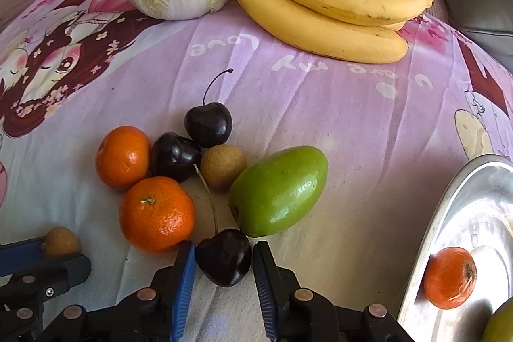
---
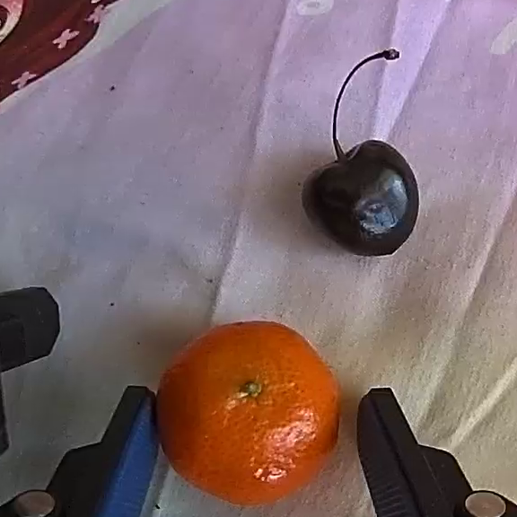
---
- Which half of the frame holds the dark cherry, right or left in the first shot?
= left
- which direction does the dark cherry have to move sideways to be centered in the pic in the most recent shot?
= left
